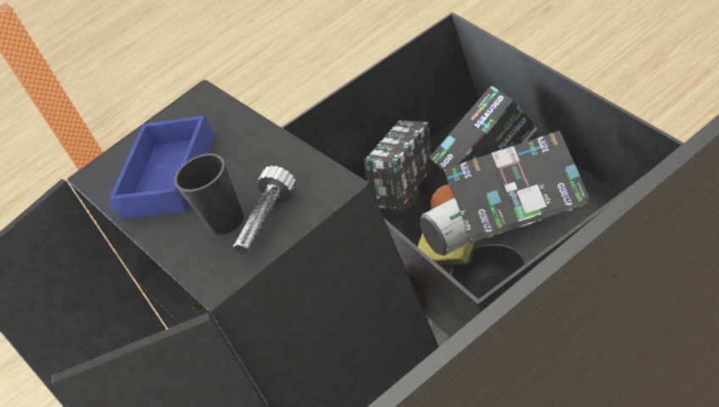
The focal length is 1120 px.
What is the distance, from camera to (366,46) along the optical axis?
13.194 ft

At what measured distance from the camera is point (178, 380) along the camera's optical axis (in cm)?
139.9

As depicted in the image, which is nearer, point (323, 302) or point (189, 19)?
point (323, 302)

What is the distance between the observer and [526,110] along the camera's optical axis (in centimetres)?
204.5

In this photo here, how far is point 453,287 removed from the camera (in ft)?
5.289

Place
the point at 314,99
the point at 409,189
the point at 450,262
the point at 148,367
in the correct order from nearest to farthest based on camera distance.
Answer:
1. the point at 148,367
2. the point at 450,262
3. the point at 409,189
4. the point at 314,99

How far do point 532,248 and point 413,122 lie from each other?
1.098ft

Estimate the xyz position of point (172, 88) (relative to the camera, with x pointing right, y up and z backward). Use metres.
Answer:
(-0.706, 0.434, -4.228)

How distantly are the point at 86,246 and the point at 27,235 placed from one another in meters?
0.106

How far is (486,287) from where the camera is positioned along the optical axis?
6.105 feet

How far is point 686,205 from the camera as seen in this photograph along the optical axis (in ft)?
3.762

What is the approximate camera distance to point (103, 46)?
15.166ft

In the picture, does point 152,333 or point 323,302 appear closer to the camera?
point 323,302

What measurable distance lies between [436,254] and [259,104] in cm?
221.1

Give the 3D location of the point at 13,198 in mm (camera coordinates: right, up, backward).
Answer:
(-1246, 17, -4039)

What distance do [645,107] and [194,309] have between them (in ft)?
6.631

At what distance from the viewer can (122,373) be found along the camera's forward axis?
1370 mm
